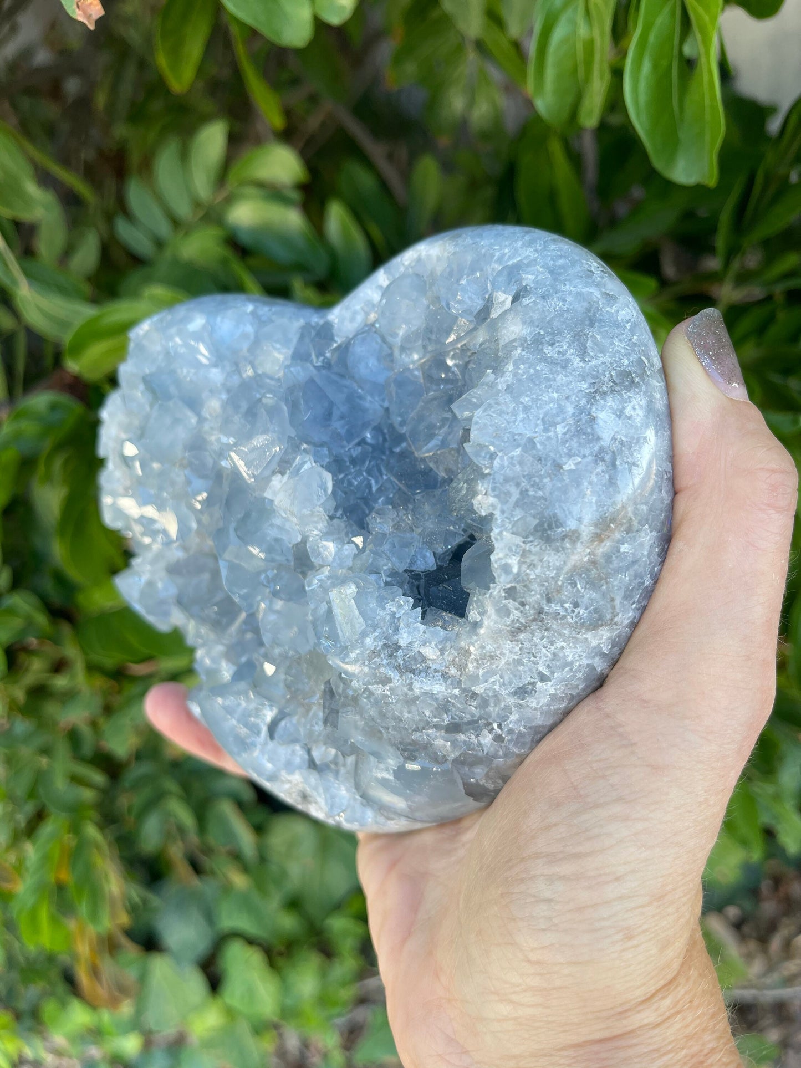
Operator: Given 20 inches, is the pale blue crystal at (395, 517) nearer the camera than that?
Robot: Yes.
Operator: Calculate the distance from the pale blue crystal at (395, 517) to the glossy leaf at (106, 336). No need to be exact. Spell it out.
Robot: Four inches.
Operator: In this image, is point (667, 432) over 5 inches away from the camera?
Robot: Yes.
Operator: Range to the glossy leaf at (106, 336)? No need to be exact. Spell it out.
Robot: Twelve inches.
Operator: The green leaf at (549, 184) — depth? No need to be exact. Spell it out.
Robot: Thirteen inches.
Operator: is the twig at (371, 151) closer than 9 inches to the camera
Robot: No.
